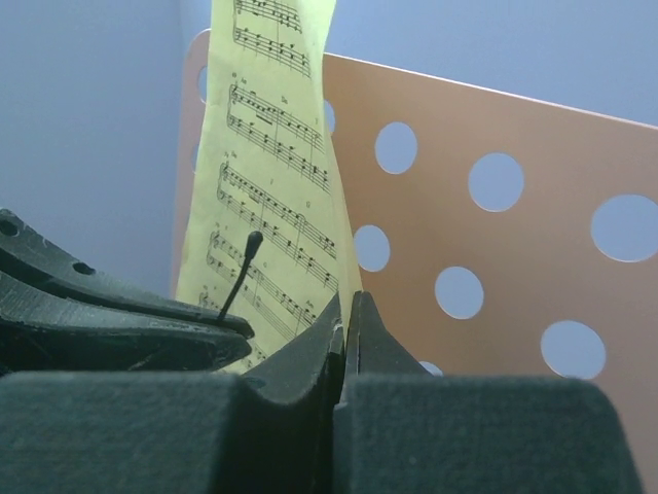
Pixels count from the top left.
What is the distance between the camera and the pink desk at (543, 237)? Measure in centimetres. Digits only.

14

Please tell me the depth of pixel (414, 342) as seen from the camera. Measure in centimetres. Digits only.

18

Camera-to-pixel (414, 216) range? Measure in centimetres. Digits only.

18

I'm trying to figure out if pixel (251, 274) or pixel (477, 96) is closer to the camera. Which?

pixel (477, 96)

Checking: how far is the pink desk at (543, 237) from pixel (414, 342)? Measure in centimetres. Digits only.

7

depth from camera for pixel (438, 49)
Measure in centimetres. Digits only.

47

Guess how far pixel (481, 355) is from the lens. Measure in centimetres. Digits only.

16

